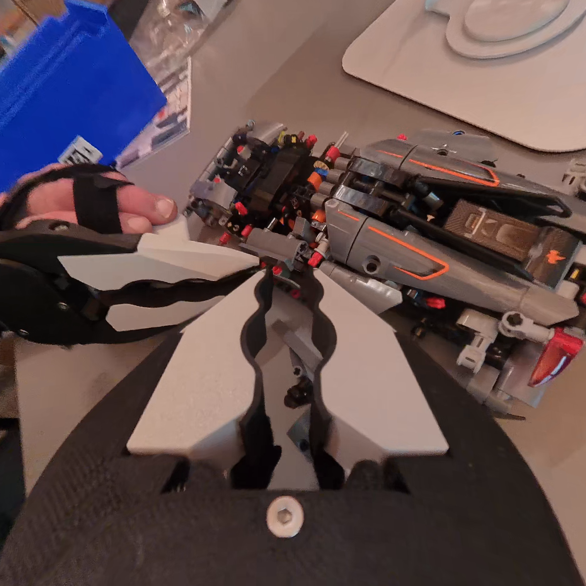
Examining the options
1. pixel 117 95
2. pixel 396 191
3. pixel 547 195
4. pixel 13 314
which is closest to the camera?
pixel 547 195

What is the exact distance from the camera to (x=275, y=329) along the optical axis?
0.213m

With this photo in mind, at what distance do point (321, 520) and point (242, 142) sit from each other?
261 mm

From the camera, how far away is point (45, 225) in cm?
15.2

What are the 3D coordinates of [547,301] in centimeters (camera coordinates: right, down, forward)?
(9.6, 0.3, 11.9)

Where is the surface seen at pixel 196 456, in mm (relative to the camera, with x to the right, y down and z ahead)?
(-19, 33, 61)

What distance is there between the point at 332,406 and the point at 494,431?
3.5cm

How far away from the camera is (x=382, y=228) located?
146 mm

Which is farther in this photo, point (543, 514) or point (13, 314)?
point (13, 314)

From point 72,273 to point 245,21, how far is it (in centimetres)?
42.6

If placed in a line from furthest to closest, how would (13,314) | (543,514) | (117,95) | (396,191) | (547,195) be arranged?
1. (117,95)
2. (13,314)
3. (396,191)
4. (547,195)
5. (543,514)

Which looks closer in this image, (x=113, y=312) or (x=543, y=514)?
(x=543, y=514)

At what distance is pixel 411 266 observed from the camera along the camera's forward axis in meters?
0.140

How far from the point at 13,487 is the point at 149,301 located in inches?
13.77

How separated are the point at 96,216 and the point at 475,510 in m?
0.198

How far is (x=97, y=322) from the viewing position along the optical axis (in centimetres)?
19.6

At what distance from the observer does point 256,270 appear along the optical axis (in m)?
0.185

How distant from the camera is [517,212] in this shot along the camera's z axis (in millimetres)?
131

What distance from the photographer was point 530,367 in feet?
0.416

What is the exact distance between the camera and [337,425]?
0.068 metres

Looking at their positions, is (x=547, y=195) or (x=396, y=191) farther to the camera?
(x=396, y=191)

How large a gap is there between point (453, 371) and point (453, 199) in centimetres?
8.6

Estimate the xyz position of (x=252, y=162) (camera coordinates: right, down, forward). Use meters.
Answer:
(-0.032, -0.101, 0.245)
